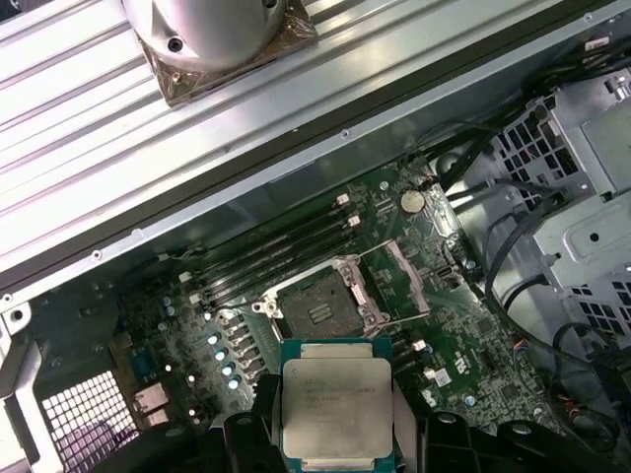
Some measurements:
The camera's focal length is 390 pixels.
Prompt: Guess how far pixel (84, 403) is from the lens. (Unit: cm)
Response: I'd say 25.8 centimeters.

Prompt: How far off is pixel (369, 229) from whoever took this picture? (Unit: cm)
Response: About 34.1 centimeters from the camera.

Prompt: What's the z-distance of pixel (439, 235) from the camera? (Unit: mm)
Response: About 340 millimeters from the camera.

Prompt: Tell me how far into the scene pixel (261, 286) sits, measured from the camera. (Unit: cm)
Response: About 33.9 centimeters from the camera.

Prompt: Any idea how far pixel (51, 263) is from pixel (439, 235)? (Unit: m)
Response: Straight line: 0.281 meters.

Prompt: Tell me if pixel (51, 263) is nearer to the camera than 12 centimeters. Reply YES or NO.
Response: NO.

